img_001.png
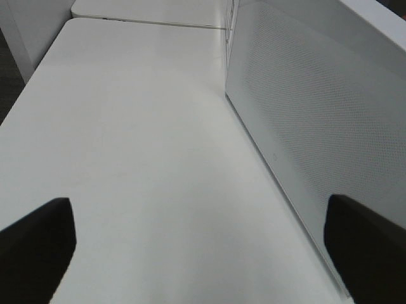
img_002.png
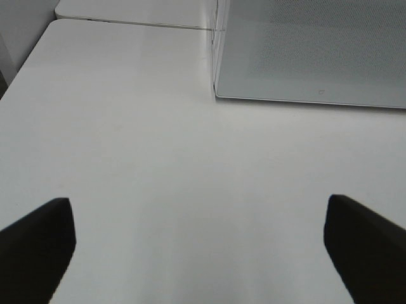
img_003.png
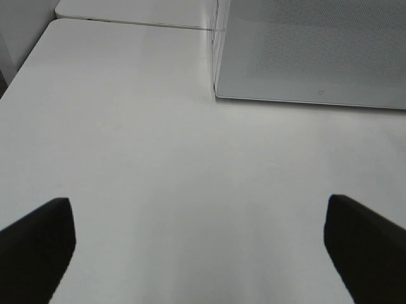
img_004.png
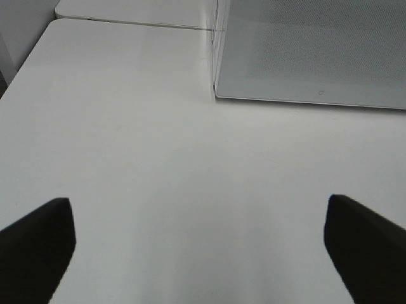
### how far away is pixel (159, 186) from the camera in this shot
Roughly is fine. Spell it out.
forty centimetres

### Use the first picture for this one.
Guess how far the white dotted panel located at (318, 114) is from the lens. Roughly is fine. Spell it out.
thirty-one centimetres

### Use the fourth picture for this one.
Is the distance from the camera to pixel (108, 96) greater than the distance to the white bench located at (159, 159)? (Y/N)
Y

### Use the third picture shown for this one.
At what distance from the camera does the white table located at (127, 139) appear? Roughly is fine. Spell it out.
forty-five centimetres

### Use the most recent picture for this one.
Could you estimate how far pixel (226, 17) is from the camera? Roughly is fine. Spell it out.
forty-two centimetres

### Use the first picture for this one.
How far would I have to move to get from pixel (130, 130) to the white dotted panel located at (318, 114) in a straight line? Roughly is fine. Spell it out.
twenty-eight centimetres

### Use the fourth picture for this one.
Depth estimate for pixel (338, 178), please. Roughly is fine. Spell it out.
forty-three centimetres

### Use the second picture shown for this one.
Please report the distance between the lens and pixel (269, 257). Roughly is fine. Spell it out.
thirty-six centimetres

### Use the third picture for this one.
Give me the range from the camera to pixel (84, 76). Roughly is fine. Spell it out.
fifty-four centimetres

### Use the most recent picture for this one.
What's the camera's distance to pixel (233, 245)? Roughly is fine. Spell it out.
thirty-six centimetres

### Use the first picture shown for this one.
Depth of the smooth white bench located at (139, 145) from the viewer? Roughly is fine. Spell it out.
forty-six centimetres

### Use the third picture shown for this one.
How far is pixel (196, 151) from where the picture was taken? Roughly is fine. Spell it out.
forty-five centimetres

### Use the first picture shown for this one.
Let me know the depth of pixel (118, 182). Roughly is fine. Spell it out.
forty-two centimetres

